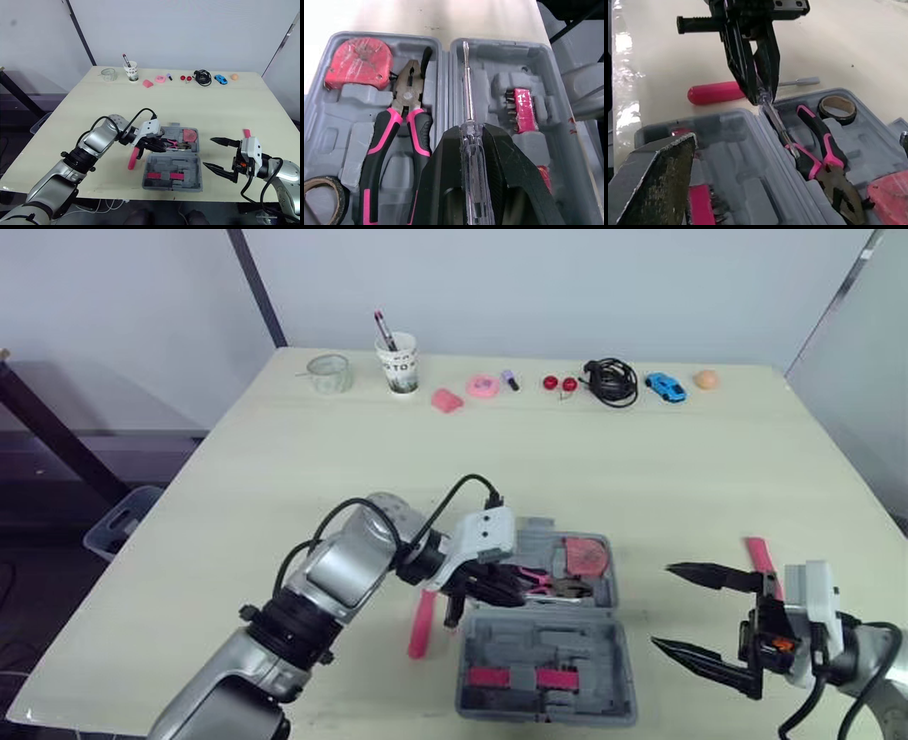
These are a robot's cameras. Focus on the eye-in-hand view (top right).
<question>What's the minimum gripper opening that fits around the dark tape roll at 837,108?</question>
<answer>approx. 0.042 meters</answer>
<question>What distance separates the dark tape roll at 837,108 from the camera?</question>
<answer>approx. 0.343 meters</answer>
